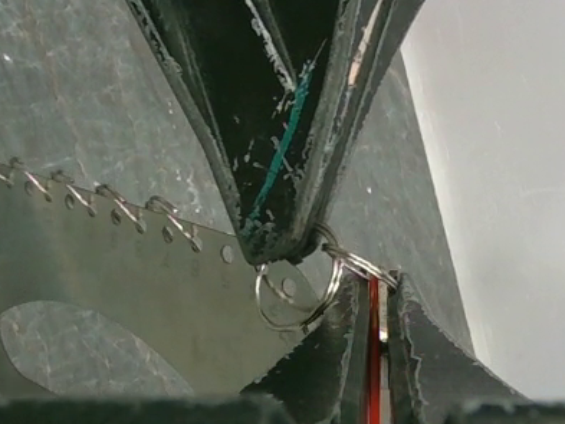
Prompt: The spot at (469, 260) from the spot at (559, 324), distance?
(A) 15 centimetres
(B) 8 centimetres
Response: A

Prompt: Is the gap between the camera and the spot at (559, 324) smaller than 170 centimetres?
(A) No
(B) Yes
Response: B

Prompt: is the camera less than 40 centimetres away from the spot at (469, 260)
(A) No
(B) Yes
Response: A

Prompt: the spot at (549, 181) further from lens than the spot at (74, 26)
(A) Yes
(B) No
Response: A

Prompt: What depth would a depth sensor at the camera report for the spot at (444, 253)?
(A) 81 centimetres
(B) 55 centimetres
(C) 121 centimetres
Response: A

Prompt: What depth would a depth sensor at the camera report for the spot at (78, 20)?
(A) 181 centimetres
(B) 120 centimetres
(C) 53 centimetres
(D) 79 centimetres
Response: C

